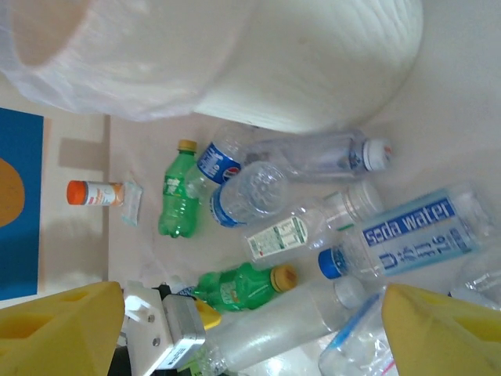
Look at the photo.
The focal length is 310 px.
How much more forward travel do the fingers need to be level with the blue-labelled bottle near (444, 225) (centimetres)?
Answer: 13.9 centimetres
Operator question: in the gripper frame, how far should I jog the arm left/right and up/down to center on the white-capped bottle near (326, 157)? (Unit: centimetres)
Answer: right by 7.9 centimetres, down by 4.7 centimetres
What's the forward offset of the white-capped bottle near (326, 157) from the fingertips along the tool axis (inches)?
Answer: 9.5 inches
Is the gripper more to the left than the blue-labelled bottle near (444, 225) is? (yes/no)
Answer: yes
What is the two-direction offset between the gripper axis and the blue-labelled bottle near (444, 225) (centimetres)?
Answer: right by 15.4 centimetres, down by 6.5 centimetres
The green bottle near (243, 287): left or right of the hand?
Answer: left
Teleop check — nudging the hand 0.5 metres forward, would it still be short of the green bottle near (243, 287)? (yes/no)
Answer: no
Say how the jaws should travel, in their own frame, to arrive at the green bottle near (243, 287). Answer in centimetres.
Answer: left by 1.1 centimetres, down by 21.1 centimetres, forward by 21.8 centimetres
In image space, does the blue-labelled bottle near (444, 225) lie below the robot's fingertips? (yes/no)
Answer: no
